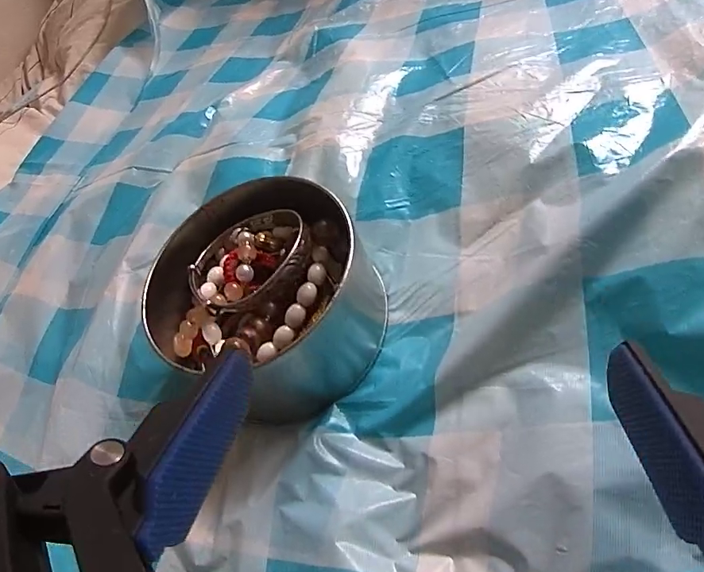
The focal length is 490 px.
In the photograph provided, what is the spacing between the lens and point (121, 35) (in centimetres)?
54.4

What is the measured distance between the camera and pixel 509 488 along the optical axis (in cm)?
14.2

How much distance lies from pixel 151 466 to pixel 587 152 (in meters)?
0.200

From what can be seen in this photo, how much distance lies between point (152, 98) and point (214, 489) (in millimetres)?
437

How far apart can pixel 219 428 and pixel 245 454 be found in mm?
98

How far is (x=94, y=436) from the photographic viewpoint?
0.219 metres

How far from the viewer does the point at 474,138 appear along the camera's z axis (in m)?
0.233

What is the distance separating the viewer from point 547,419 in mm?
149

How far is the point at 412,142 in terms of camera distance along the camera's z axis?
0.254 m

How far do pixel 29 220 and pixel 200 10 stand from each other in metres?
0.405

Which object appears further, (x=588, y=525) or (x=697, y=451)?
(x=588, y=525)

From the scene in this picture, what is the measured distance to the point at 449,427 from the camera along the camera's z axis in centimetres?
16.4

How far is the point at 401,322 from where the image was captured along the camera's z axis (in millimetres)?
202

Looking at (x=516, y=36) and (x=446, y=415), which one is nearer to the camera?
(x=446, y=415)

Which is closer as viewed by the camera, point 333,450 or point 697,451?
point 697,451

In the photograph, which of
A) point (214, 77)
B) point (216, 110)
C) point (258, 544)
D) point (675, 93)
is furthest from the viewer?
point (214, 77)

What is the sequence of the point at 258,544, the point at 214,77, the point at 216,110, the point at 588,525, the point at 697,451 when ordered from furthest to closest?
the point at 214,77 → the point at 216,110 → the point at 258,544 → the point at 588,525 → the point at 697,451

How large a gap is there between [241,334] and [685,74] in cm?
23.9

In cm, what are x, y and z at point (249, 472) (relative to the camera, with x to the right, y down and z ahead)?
(-4.2, 7.4, 18.2)

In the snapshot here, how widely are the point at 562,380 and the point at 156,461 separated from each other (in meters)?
0.130

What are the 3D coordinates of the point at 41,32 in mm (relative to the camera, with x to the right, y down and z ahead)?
(-567, -406, 642)

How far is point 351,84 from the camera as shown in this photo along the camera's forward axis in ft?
1.034

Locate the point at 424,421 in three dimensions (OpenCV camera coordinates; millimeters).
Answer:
(25, 49, 170)
